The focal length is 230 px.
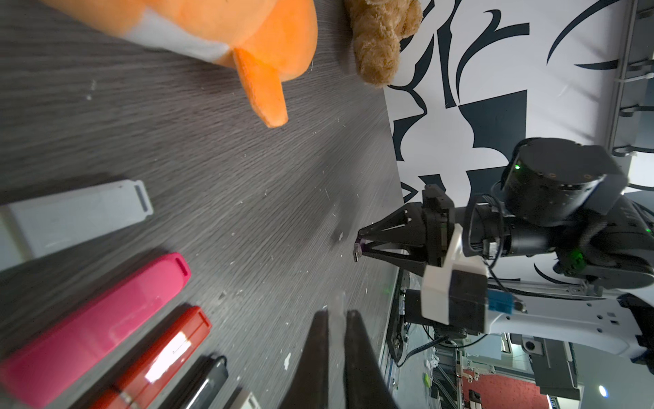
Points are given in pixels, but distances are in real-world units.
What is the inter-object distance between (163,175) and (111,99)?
36 mm

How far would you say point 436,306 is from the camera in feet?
0.581

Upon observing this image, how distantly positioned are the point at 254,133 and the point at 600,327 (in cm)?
52.3

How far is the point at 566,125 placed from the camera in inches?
19.68

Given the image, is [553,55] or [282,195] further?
[553,55]

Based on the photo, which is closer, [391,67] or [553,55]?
[391,67]

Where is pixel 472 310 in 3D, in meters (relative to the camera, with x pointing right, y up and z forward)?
(0.099, -0.076, 0.164)

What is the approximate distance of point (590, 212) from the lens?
0.206 metres

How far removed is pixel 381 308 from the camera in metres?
0.408

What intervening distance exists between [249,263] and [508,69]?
0.629 meters

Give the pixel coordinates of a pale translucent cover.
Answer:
[338,301]

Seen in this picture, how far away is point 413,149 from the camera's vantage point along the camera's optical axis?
65.0 cm

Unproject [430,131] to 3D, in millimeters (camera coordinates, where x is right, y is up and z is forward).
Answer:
(259, 164, 613)

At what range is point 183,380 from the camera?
117mm

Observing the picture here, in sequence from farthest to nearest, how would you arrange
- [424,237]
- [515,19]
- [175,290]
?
[515,19], [424,237], [175,290]

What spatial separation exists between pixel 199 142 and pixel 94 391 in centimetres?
11.1

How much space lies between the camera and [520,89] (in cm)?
50.3

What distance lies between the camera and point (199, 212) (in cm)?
13.1

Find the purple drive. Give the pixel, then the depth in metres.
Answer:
[359, 244], 0.272 metres
